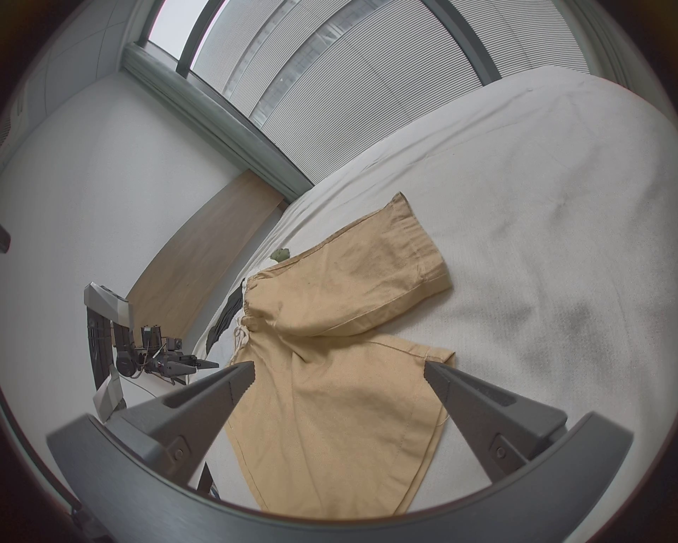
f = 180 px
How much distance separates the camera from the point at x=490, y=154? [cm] 21.3
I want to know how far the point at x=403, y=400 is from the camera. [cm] 11.6
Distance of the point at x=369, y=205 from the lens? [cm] 39.9
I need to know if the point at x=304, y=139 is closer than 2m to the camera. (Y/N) Y
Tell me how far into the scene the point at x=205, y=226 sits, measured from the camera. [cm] 97.5
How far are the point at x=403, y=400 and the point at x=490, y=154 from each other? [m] 0.367
